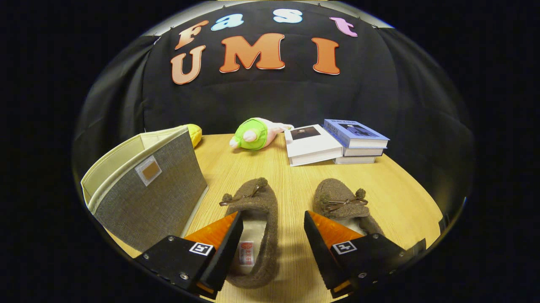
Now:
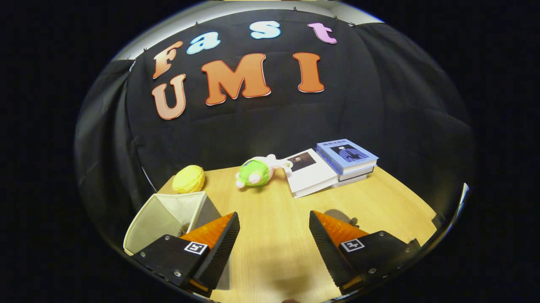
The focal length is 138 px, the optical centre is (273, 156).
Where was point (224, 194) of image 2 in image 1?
[214, 154]
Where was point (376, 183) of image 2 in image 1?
[384, 170]
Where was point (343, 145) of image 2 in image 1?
[352, 124]
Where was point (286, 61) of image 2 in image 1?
[304, 43]
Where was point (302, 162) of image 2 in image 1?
[305, 133]
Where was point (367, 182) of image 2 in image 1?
[374, 167]
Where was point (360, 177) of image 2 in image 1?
[367, 158]
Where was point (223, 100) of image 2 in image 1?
[236, 69]
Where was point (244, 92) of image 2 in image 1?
[258, 64]
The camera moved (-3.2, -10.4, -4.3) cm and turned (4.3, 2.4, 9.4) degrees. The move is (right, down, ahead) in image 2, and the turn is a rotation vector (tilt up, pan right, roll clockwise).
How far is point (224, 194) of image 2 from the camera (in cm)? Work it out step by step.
Same point in image 1: (214, 154)
Lens distortion: too large to triangulate
Estimated depth ≈ 49.0 cm
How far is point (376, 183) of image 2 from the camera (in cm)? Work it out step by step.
Same point in image 1: (384, 170)
Lens distortion: too large to triangulate
Estimated depth ≈ 40.5 cm
